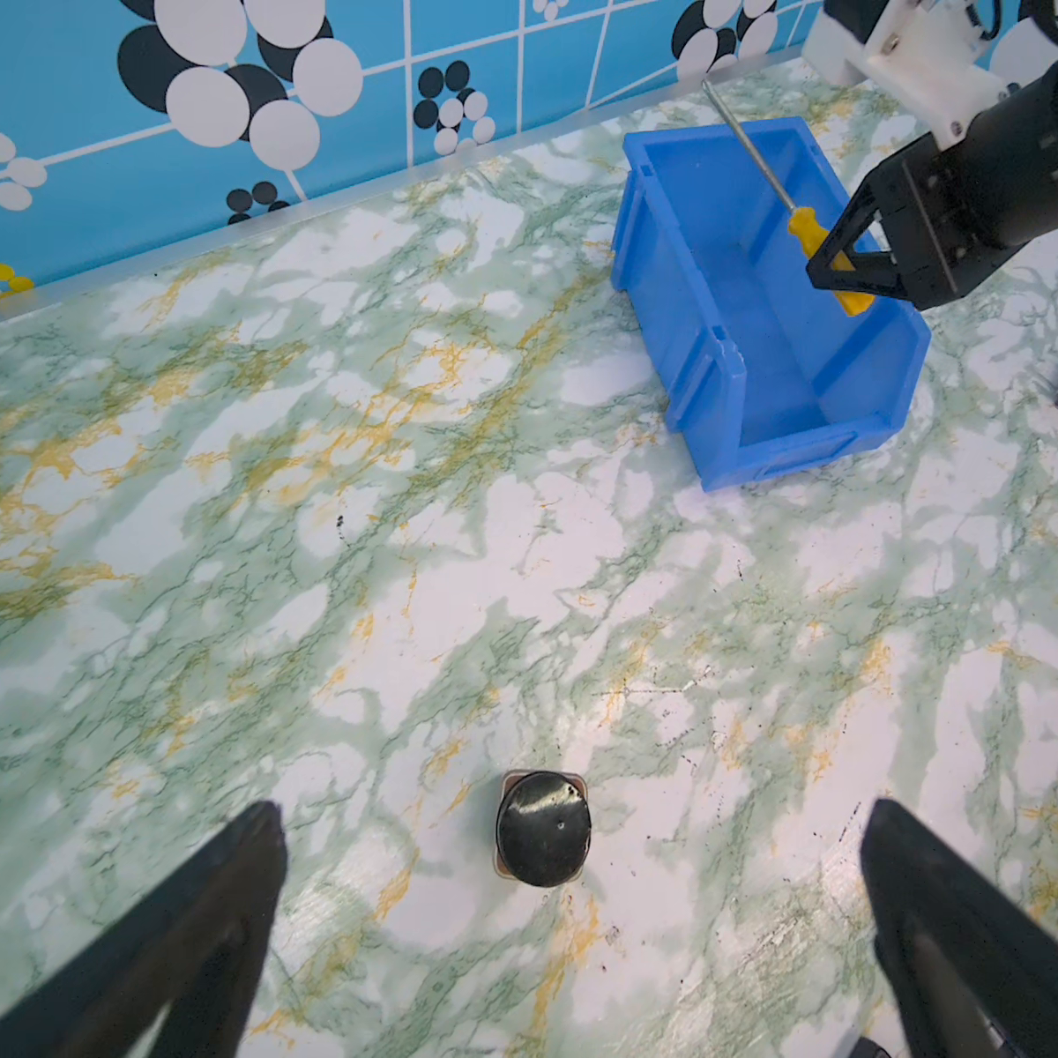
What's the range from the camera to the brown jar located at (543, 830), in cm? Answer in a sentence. The brown jar located at (543, 830) has a depth from the camera of 26.4 cm.
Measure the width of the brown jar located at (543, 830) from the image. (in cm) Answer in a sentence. The brown jar located at (543, 830) measures 4.3 cm across.
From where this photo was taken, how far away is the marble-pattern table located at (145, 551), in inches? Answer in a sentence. In camera coordinates, the marble-pattern table located at (145, 551) has a depth of 15.4 in.
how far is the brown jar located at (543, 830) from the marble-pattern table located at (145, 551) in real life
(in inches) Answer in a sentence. The Euclidean distance from the marble-pattern table located at (145, 551) to the brown jar located at (543, 830) measures 12.3 in.
